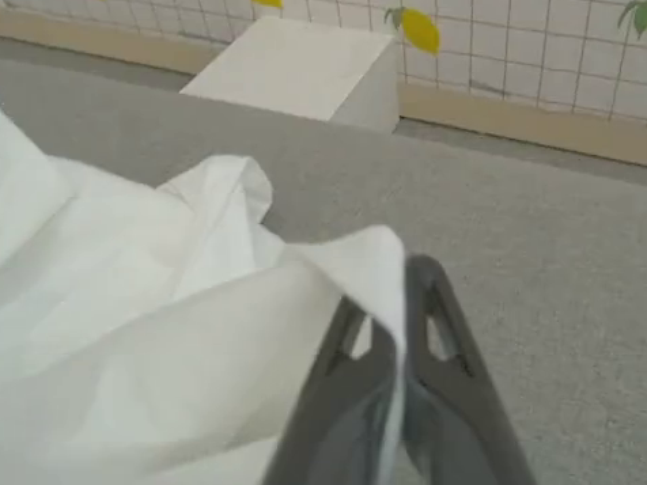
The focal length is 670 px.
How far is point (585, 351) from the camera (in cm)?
28.5
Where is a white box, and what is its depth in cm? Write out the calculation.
Location: (303, 68)
Endpoints: (221, 52), (396, 85)
Apparent span = √((396 − 221)² + (85 − 52)²) = 178 px
True span ≈ 24.8 cm
Distance = focal length × true span ÷ apparent span = 670 × 24.8 ÷ 178 = 93.3 cm
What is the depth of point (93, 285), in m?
0.309
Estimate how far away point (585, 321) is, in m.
0.297
